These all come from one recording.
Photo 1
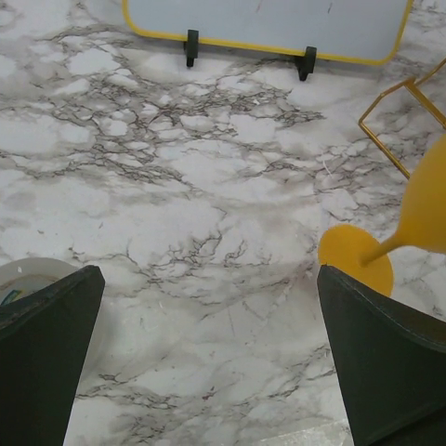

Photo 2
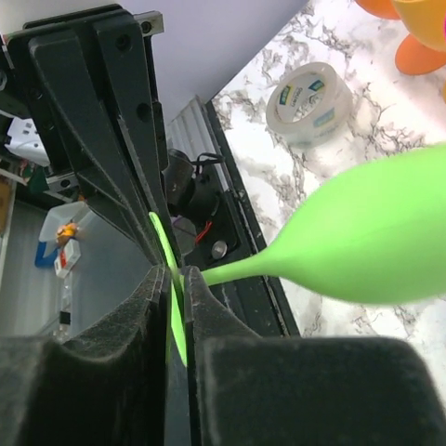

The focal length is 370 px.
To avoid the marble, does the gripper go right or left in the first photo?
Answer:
right
